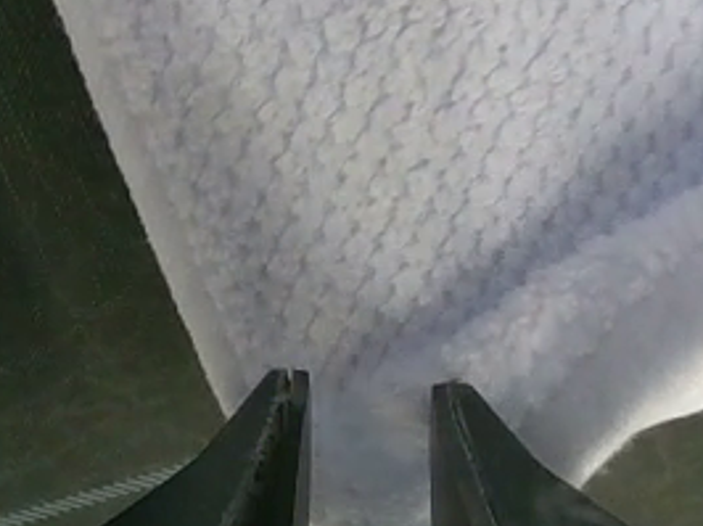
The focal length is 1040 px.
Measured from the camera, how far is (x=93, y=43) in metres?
0.133

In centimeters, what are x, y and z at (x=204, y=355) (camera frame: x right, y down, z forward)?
(-2.2, 1.4, 15.4)

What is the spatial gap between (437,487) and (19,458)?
78mm

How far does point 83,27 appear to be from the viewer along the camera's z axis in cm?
13.2

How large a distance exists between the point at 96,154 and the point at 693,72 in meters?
0.083

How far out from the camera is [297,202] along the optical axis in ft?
0.475

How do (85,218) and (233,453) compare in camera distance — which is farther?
(85,218)

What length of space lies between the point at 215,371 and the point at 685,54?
0.081 meters

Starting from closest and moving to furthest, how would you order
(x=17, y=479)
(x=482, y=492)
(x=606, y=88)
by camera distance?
(x=482, y=492), (x=606, y=88), (x=17, y=479)

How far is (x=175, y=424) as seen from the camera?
0.167m

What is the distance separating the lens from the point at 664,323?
0.152 m

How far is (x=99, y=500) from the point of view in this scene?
173 millimetres

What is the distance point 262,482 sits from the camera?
103 mm

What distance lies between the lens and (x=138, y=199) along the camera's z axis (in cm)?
14.3

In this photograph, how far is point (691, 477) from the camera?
0.606 feet

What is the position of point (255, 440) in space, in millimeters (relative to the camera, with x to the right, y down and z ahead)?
(-11, 20, 116)

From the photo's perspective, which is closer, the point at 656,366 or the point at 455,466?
the point at 455,466

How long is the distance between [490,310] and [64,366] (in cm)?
6.5

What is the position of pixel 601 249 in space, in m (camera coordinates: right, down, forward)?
(0.036, -0.002, 0.150)

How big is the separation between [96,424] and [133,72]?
0.197 ft

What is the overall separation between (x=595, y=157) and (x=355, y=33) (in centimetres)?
3.8

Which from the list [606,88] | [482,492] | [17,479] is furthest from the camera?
[17,479]

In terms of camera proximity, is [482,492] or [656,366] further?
[656,366]
